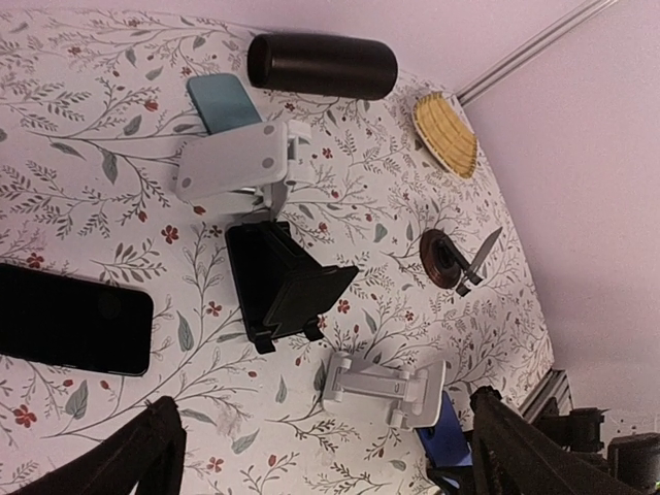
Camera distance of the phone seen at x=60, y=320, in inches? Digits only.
8.5
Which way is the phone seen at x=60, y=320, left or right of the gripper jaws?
left
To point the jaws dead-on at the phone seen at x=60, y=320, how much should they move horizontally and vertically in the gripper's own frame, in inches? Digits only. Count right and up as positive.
-8.2, -2.4
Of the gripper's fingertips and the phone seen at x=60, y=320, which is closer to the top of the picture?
the phone seen at x=60, y=320
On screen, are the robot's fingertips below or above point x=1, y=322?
below
